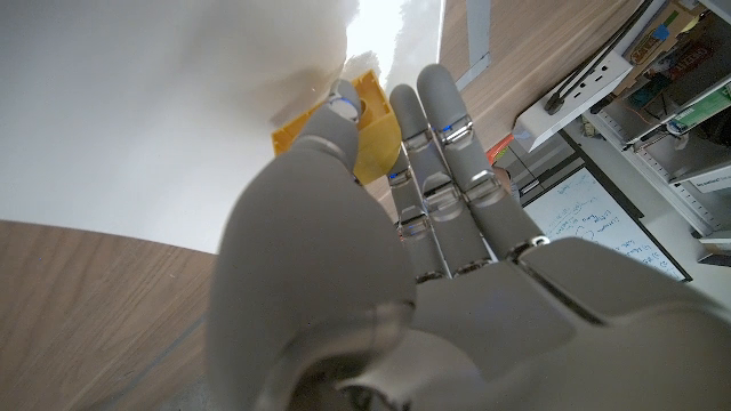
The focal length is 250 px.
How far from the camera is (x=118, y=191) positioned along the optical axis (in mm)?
121

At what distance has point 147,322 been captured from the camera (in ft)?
0.94

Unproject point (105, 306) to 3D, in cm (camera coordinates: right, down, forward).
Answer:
(-22.4, 7.0, 21.7)

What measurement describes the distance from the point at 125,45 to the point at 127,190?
66 mm

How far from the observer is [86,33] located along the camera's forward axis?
0.256 feet

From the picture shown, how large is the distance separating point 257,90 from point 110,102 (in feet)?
0.17

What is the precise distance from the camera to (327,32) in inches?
4.59

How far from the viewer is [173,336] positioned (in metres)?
0.36

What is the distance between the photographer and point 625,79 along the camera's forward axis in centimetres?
124.7

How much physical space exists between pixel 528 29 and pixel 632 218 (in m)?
1.98

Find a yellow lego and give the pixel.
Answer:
[368,120]

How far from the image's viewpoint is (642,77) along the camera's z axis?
1.24 m

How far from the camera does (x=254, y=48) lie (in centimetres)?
10.6

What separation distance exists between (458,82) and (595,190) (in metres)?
1.96

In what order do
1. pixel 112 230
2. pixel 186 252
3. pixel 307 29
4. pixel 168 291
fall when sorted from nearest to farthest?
pixel 307 29 < pixel 112 230 < pixel 186 252 < pixel 168 291

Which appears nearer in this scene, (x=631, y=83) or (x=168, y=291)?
(x=168, y=291)

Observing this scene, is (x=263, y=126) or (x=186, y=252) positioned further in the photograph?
(x=186, y=252)

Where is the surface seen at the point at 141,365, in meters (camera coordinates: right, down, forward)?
(-0.352, 0.212, 0.395)
